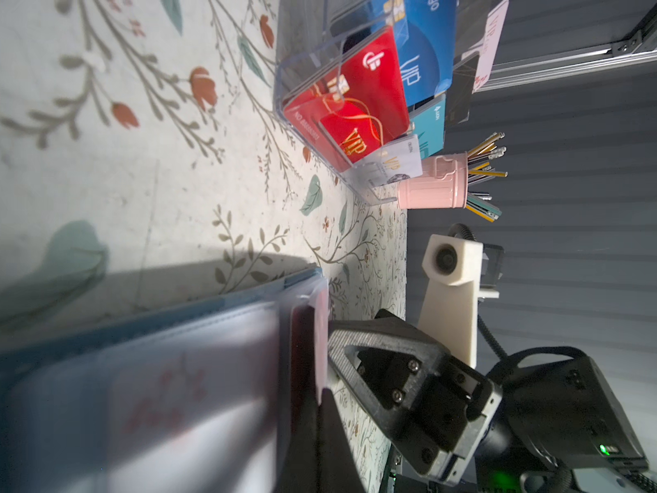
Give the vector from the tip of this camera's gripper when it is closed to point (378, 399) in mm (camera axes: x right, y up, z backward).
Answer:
(38, -44, -91)

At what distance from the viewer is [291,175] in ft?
0.477

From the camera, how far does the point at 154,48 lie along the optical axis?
0.072 m

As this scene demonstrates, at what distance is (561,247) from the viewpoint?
636 mm

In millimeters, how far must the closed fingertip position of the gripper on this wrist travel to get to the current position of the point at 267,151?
98

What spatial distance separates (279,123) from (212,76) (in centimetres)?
4.3

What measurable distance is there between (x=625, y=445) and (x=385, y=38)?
0.839ft

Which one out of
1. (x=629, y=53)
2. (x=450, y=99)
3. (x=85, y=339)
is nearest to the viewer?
(x=85, y=339)

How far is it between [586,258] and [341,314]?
0.671m

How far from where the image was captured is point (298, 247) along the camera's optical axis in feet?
0.507

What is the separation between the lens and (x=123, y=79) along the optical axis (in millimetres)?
65

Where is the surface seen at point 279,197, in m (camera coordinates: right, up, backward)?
(-0.024, 0.022, -0.134)

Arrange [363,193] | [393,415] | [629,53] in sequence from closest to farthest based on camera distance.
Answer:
[393,415], [363,193], [629,53]

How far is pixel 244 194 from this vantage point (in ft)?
0.358

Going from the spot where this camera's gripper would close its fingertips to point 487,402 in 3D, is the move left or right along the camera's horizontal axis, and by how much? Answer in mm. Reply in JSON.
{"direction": "right", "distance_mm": 100}

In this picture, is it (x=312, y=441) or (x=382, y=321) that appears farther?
(x=382, y=321)

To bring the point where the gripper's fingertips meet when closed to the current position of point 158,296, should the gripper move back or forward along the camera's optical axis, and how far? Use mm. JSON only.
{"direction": "back", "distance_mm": 19}

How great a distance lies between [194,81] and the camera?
85 millimetres

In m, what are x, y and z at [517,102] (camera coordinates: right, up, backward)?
(0.444, 0.318, -0.675)

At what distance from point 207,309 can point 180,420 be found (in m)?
0.030

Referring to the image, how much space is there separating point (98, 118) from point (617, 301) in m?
0.856

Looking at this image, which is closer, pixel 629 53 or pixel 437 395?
pixel 437 395

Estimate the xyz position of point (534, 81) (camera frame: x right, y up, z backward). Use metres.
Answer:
(0.474, 0.357, -0.661)

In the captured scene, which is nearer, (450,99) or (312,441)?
(312,441)

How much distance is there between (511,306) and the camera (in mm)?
668

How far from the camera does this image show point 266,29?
121 millimetres

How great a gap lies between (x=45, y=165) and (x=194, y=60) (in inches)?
2.09
